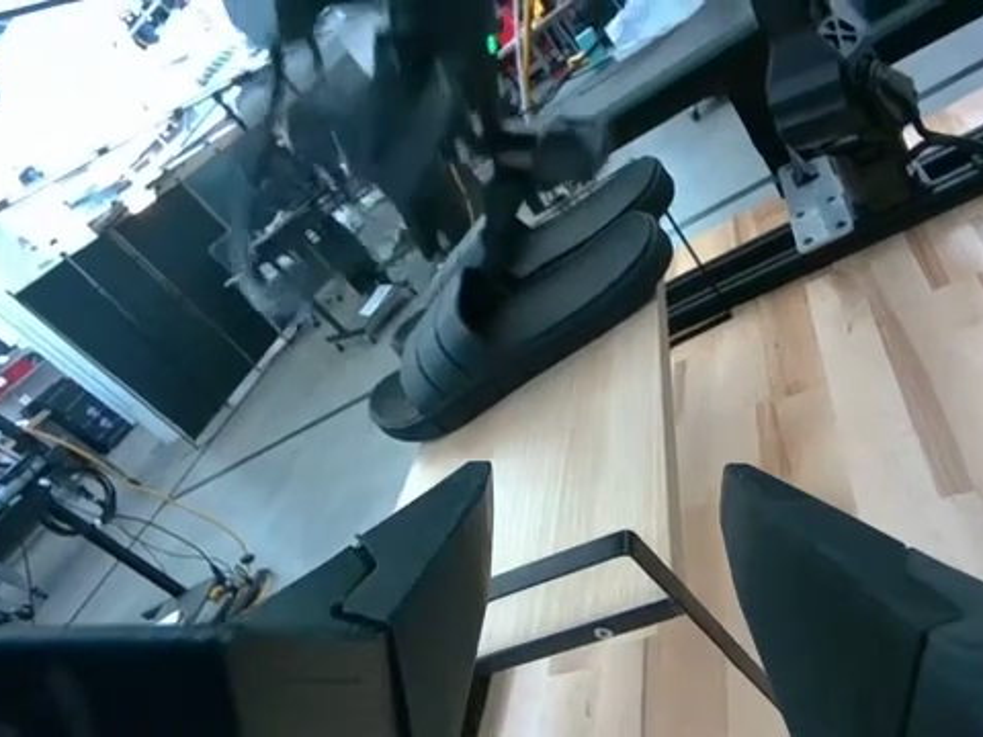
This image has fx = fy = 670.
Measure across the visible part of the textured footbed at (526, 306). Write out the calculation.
Physical size ≈ 24.1 cm
Edge pixels: (372, 407), (655, 223)
Size in pixels = √((655 - 372)² + (407 - 223)²) = 338 px
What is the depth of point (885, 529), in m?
0.376
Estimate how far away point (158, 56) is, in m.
4.504
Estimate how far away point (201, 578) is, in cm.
302.2
